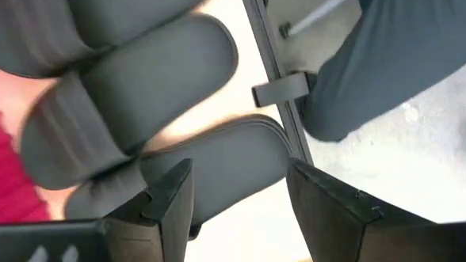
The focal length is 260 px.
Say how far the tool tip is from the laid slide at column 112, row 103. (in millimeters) 203 mm
